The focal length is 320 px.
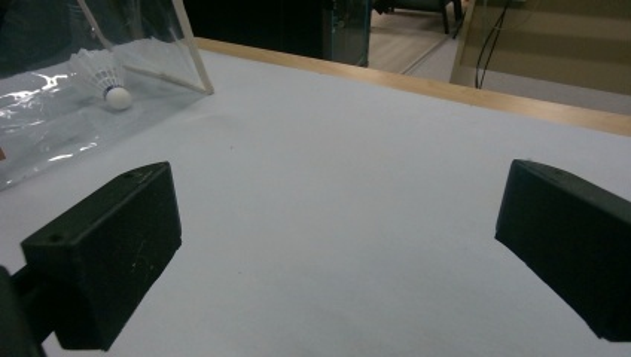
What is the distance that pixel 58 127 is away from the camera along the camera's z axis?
1.181 ft

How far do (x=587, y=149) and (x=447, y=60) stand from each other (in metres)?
2.392

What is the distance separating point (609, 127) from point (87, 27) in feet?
2.240

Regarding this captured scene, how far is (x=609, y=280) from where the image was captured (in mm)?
64

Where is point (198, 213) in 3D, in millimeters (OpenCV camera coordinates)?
(-89, 27, 247)

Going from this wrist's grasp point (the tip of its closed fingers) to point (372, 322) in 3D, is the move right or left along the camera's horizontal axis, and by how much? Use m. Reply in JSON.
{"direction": "right", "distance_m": 0.023}

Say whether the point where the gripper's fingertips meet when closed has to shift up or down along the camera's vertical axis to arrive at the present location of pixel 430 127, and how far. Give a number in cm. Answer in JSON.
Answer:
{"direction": "up", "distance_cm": 6.0}

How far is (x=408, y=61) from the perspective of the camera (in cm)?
240.2

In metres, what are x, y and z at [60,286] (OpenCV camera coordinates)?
(-0.044, 0.019, 0.056)

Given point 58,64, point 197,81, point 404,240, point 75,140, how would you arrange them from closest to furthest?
point 404,240 < point 75,140 < point 197,81 < point 58,64

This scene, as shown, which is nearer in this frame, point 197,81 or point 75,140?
point 75,140

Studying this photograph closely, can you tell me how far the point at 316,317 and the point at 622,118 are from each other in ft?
1.404

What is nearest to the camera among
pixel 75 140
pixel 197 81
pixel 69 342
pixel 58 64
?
pixel 69 342

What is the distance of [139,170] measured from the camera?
0.083 m

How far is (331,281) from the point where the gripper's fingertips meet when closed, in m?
0.103

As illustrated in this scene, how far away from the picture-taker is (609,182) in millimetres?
260

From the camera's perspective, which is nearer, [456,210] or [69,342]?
[69,342]

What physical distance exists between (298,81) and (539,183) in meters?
0.389

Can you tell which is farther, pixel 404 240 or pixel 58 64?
pixel 58 64

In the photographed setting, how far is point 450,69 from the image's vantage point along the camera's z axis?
2.269 metres

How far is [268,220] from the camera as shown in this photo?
240 millimetres

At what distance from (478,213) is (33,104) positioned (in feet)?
1.714

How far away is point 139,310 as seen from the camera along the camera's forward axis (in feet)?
0.614

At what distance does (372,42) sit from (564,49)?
1.807 meters

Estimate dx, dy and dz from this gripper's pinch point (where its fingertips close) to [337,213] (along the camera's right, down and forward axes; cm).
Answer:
(0.8, 2.0, 13.1)

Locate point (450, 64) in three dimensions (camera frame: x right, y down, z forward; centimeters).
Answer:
(97.9, -82.3, 233.4)

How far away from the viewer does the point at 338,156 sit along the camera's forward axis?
0.982 ft
